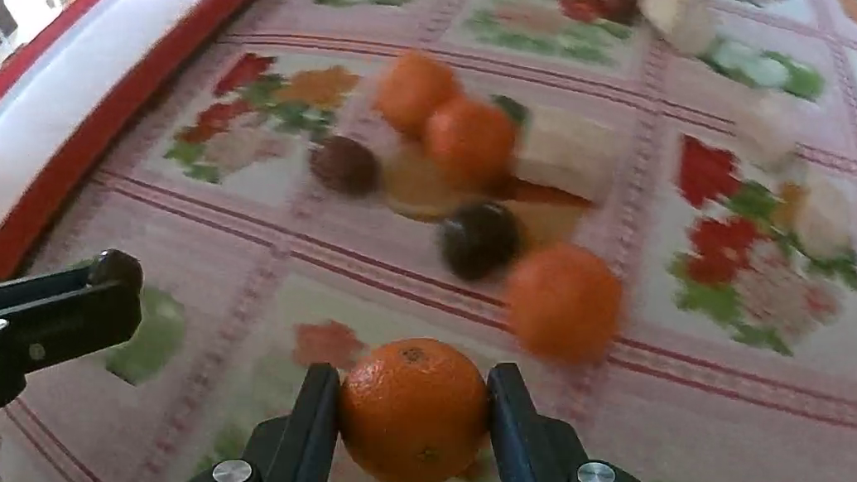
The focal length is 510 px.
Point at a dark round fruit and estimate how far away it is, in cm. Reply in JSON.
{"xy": [482, 233], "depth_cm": 16.4}
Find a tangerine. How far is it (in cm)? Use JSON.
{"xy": [412, 409], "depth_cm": 10.4}
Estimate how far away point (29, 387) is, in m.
0.174
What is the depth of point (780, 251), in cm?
16.0
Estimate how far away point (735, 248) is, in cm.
16.5
